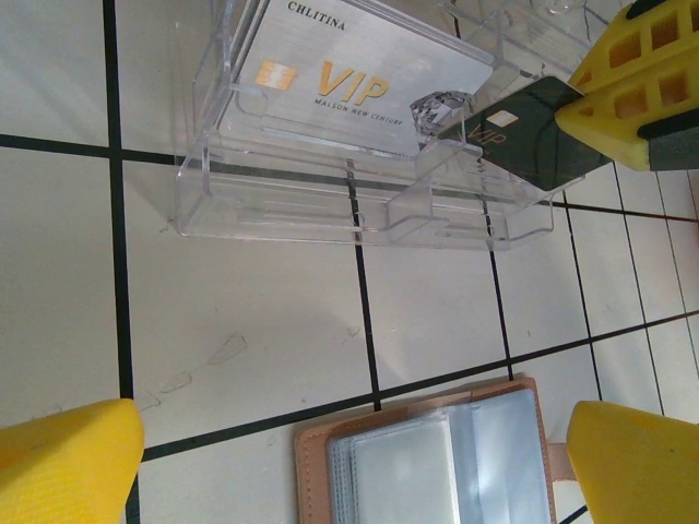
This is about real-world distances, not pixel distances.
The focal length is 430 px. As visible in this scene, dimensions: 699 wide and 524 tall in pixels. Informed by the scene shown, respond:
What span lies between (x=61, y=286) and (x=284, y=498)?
0.351 feet

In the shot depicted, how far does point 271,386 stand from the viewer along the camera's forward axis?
0.540ft

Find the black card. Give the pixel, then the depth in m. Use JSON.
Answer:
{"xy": [524, 137], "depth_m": 0.188}

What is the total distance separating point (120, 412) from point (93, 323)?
0.196ft

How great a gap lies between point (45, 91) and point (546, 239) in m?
0.28

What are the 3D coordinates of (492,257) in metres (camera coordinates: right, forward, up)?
(0.086, 0.258, 0.004)

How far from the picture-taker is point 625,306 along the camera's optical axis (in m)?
0.35

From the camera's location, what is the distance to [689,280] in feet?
1.47

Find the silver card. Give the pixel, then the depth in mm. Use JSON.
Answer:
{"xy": [359, 76], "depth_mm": 139}

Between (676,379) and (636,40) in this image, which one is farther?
(676,379)

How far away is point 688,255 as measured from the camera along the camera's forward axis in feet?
1.50

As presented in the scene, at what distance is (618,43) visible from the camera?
0.495 ft

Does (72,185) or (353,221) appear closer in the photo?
(72,185)

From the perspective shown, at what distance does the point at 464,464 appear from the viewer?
0.669 ft

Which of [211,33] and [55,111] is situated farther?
[211,33]

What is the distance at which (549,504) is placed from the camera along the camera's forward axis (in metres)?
0.24

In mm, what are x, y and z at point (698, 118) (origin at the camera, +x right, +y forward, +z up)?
(107, 130, 44)

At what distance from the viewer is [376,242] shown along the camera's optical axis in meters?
0.21

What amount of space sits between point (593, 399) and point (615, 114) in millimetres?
221
